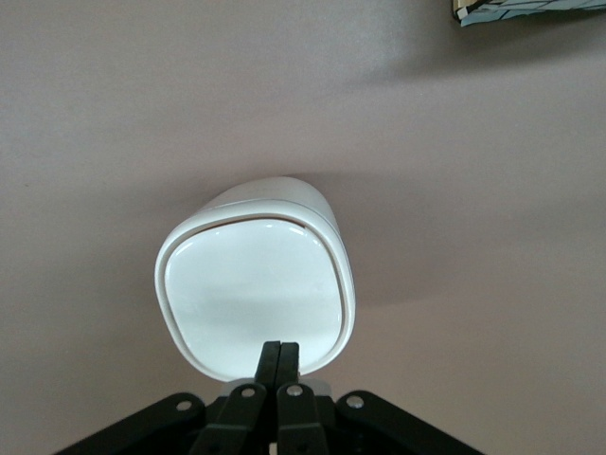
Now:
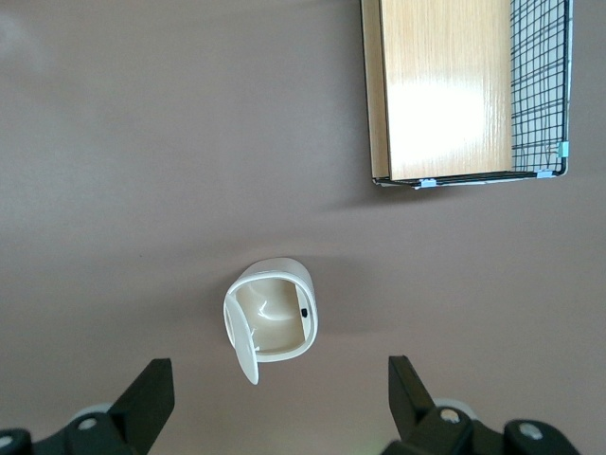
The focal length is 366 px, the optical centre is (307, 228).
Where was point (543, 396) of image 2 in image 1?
out of view
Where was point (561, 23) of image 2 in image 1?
out of view
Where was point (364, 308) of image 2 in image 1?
[422, 263]
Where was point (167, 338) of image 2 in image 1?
[96, 320]
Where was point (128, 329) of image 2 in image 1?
[30, 307]
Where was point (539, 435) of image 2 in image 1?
on the gripper
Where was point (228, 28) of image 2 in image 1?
out of view
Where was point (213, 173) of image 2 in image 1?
[135, 15]
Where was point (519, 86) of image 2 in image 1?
out of view
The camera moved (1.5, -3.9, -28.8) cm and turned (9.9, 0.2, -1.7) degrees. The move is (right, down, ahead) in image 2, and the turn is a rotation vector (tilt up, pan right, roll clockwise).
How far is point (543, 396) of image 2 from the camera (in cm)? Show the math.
In image 1: out of view, so can't triangulate
Depth ≈ 67.8 cm
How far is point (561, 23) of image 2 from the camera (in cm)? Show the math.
In image 1: out of view, so can't triangulate
Depth ≈ 37.8 cm
